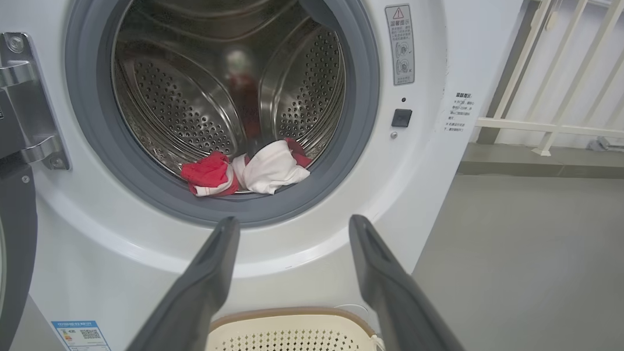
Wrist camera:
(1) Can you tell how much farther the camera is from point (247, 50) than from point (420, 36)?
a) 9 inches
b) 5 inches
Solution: a)
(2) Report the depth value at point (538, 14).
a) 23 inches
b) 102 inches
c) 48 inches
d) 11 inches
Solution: c)
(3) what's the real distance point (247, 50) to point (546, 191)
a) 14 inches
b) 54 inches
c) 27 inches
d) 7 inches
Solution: b)
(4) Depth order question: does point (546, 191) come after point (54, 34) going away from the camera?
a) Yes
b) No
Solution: a)
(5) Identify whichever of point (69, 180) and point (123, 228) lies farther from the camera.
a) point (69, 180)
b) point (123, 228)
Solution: b)
